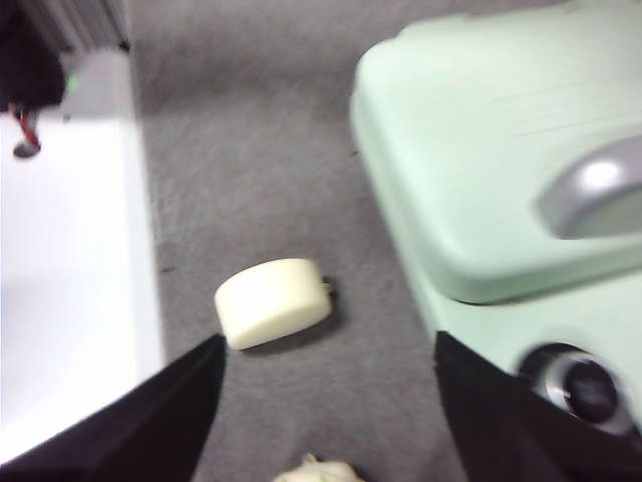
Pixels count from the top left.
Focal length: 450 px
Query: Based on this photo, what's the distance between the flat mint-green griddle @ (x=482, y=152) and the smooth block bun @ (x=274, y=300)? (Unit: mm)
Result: ~131 millimeters
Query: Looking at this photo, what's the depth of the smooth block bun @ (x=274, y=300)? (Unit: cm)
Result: ~24.3 centimeters
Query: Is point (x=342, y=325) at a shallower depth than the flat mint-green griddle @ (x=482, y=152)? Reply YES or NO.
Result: NO
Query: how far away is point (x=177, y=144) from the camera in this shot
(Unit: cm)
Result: ~33.3 centimeters
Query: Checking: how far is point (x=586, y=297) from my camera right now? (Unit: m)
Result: ~0.224 meters
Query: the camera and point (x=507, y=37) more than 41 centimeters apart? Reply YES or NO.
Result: NO
